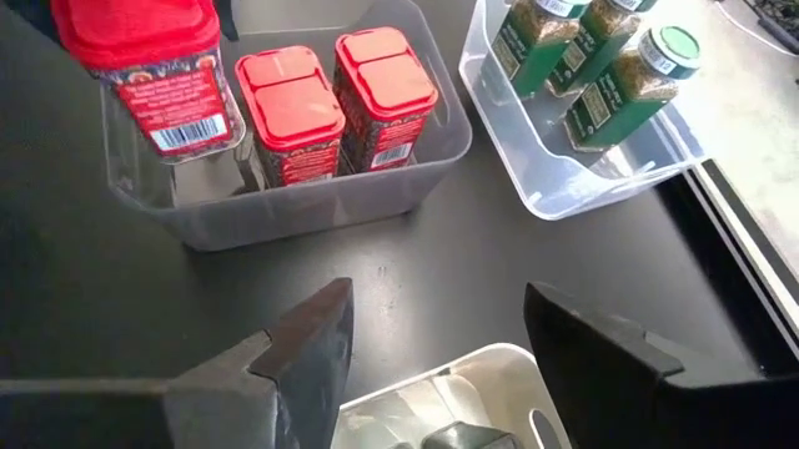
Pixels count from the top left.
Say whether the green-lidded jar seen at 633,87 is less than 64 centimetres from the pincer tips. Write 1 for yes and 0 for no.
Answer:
1
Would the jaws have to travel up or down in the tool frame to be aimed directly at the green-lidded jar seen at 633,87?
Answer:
up
